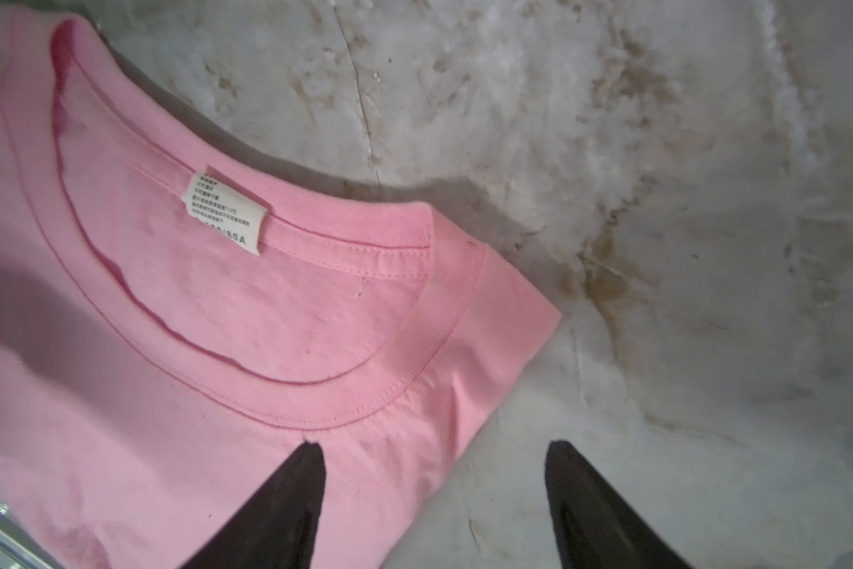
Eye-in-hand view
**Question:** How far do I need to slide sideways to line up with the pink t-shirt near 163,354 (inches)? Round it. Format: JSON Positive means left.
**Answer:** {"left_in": 5}

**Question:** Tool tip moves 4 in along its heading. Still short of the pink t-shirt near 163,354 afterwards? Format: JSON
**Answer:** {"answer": false}

